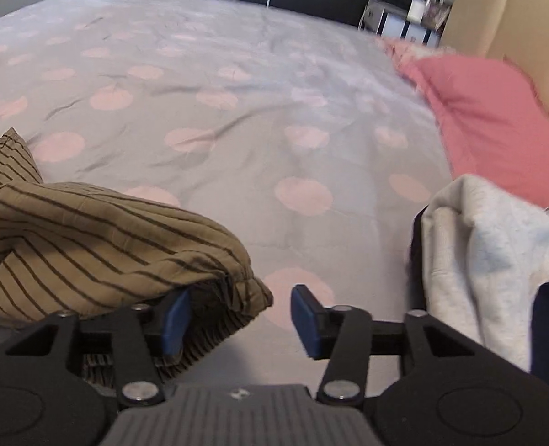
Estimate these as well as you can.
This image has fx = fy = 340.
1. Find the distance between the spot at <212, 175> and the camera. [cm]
The camera is 40.0 cm from the spot at <212, 175>.
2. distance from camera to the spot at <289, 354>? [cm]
Maybe 26.8 cm.
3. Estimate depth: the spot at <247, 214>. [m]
The spot at <247, 214> sits about 0.370 m away.
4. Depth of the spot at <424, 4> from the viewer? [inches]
Roughly 56.0 in from the viewpoint.
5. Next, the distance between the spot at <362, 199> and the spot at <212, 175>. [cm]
19.3 cm or so.
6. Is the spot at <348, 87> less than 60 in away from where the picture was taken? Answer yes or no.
Yes.
